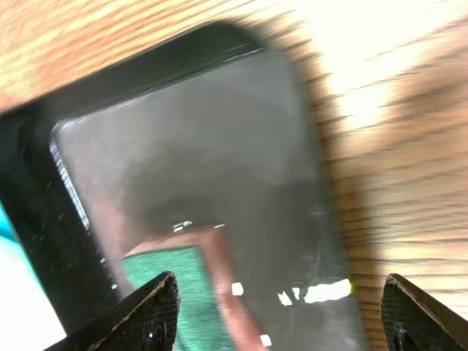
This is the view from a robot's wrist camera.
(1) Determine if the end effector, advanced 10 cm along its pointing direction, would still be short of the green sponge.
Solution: No
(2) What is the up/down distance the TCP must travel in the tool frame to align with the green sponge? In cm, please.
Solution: down: 9.1
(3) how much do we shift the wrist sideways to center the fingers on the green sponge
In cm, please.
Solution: left: 4.5
